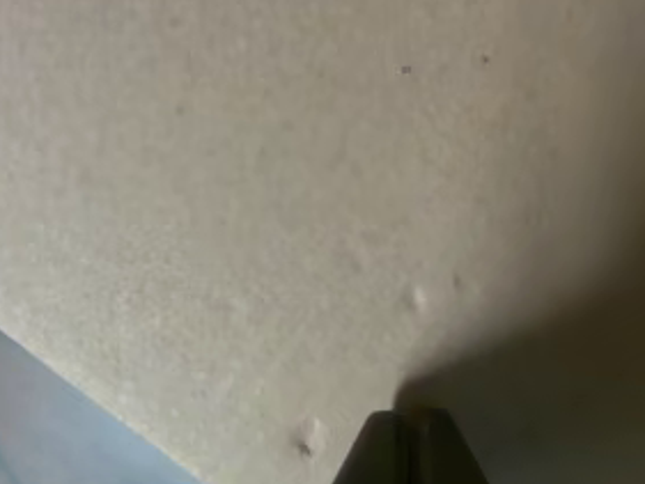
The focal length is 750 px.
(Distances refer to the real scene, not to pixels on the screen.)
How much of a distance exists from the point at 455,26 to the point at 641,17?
0.021m

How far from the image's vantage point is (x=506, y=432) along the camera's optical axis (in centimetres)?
9.4

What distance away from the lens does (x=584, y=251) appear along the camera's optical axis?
8.6 centimetres

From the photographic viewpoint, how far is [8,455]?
26.8 centimetres

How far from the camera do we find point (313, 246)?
9.3 centimetres

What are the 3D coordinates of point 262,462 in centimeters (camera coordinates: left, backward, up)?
(0.8, -10.3, -2.9)

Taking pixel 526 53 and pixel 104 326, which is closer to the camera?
pixel 526 53

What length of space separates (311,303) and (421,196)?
0.065ft

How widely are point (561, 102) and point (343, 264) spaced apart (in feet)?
0.107

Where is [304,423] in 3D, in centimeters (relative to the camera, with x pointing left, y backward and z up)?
(0.2, -10.1, -2.4)

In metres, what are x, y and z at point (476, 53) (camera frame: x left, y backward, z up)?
(-0.018, -0.083, 0.022)

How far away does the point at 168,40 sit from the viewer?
9.1 centimetres

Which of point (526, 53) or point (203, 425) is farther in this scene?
point (203, 425)

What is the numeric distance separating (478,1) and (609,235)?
3.1 cm

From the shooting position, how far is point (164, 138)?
94 mm

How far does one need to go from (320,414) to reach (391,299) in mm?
19

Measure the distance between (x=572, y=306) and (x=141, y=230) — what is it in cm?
5.5

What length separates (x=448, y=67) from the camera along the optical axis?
84 millimetres

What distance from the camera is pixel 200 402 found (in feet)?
0.337

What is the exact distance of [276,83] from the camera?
8.9 cm
